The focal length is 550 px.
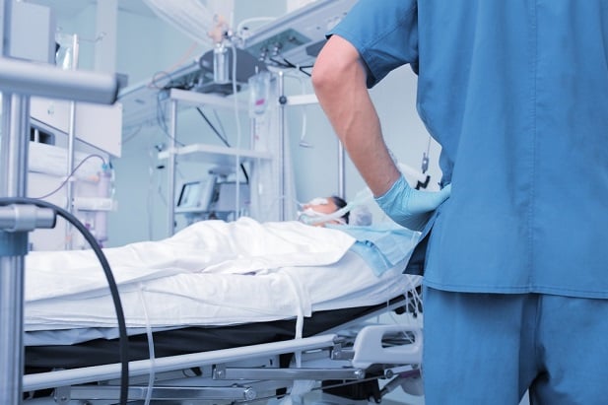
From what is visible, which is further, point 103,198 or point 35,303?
point 103,198

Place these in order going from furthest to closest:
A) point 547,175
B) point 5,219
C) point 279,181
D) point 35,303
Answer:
point 279,181 > point 35,303 > point 547,175 > point 5,219

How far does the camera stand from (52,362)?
1.17 m

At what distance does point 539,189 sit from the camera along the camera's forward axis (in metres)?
0.88

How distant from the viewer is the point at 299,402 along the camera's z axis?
198 centimetres

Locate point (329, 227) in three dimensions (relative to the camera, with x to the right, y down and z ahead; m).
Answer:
(0.11, 0.10, 2.28)

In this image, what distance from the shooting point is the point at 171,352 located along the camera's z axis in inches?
51.9

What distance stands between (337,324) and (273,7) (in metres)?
2.87

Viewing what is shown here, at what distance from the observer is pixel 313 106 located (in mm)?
3502

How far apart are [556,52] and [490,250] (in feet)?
1.10

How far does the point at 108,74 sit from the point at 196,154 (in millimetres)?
2668

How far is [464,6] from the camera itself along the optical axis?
37.3 inches

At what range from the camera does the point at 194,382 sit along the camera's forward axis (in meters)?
1.41

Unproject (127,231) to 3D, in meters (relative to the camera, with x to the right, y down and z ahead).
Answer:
(-1.70, 0.28, 5.36)

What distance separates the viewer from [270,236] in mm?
2021

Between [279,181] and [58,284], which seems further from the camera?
[279,181]

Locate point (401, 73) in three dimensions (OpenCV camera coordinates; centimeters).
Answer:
(51, -68, 292)

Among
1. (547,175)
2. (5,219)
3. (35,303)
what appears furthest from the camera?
(35,303)

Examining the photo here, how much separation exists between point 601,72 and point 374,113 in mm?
374

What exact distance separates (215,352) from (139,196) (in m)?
4.38

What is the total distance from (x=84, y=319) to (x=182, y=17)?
196cm

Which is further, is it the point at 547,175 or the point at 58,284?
the point at 58,284

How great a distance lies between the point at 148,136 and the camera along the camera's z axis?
18.2 feet
